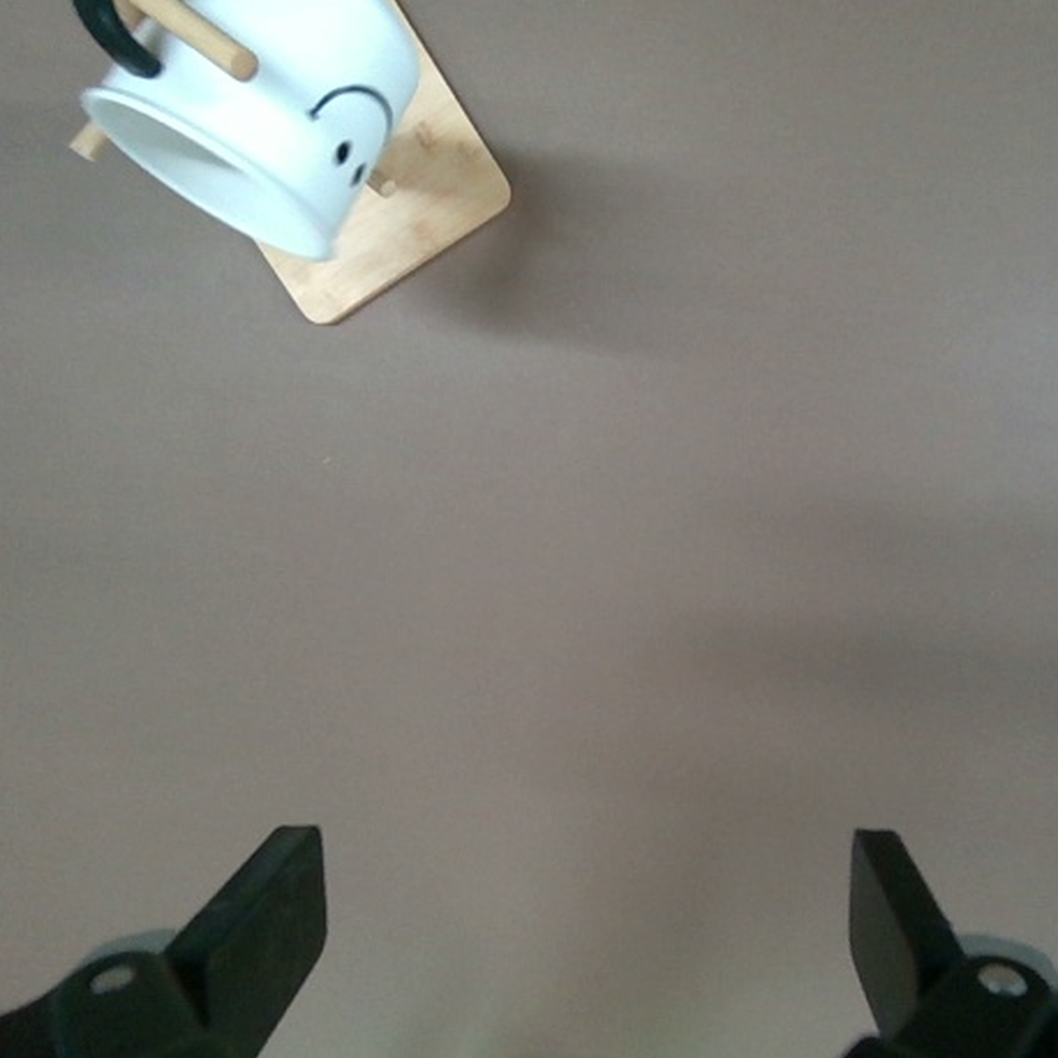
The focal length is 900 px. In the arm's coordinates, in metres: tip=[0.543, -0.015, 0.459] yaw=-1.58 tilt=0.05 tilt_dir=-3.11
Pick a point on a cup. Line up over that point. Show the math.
Cup: at (276, 153)
Where the gripper would land: (629, 536)
Error right in the picture ≈ -0.112 m
Error up in the picture ≈ 0.175 m
Picture right, in the arm's axes = (cos(yaw), sin(yaw)) = (cos(-1.58), sin(-1.58)) = (-0.009, -1.000)
Picture up, in the arm's axes = (-sin(yaw), cos(yaw)) = (1.000, -0.009)
Move = error right × picture right + error up × picture up = -0.112 × (-0.009, -1.000) + 0.175 × (1.000, -0.009) = (0.176, 0.110) m
New position = tip + move = (0.543, -0.015) + (0.176, 0.110) = (0.719, 0.095) m
Length of the move = √(0.176² + 0.110²) = 0.208 m
Lined up already (within 0.02 m)? 0.208 ≥ 0.02, so no
